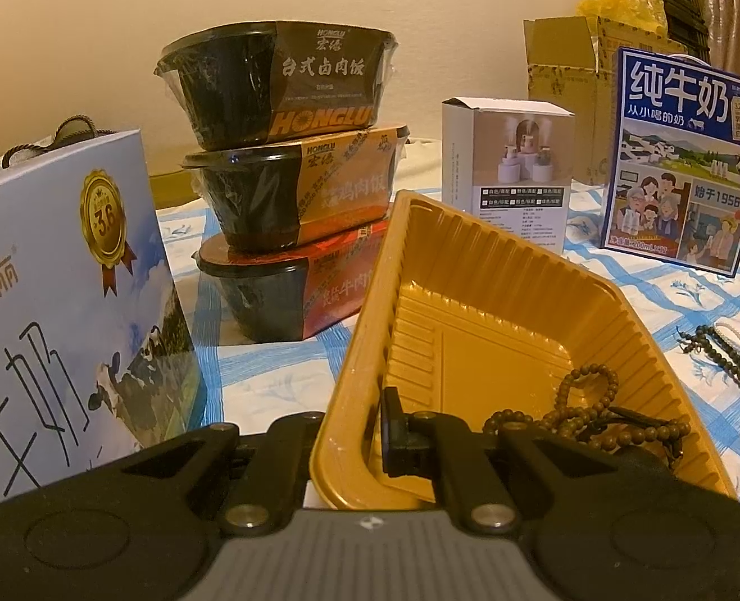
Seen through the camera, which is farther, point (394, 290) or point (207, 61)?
point (207, 61)

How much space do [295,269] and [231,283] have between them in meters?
0.055

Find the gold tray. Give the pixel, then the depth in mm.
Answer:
[494, 273], 323 mm

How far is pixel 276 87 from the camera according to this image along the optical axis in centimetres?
25.8

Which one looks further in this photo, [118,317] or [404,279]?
[404,279]

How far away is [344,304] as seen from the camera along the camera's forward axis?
37.1cm

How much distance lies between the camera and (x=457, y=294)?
33.0cm

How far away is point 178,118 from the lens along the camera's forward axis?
3.237 ft

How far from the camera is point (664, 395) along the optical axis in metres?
0.212

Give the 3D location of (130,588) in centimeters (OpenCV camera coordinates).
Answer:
(-3.2, 3.9, 3.9)

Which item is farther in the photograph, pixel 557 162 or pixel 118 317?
pixel 557 162

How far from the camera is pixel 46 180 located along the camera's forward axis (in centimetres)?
11.9

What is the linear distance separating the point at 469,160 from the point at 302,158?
0.752 feet

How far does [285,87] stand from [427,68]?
1.041 m

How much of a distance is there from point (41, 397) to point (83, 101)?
117.6 centimetres

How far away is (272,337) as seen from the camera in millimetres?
349

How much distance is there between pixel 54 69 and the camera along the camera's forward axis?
78.3 cm

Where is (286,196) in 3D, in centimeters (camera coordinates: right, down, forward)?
(-6.1, -7.6, 29.7)
